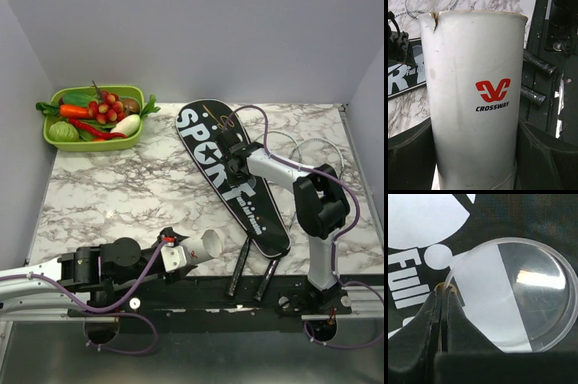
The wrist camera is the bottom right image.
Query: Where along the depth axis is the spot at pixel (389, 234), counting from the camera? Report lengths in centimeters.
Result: 13.3 cm
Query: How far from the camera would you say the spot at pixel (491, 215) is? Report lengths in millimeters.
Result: 136 mm
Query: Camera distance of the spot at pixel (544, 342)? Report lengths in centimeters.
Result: 16.9 cm
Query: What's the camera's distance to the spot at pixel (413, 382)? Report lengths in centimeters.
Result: 4.9 cm
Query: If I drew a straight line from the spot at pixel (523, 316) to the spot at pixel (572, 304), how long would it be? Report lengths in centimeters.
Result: 2.5 cm
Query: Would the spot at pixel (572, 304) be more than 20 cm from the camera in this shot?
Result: No
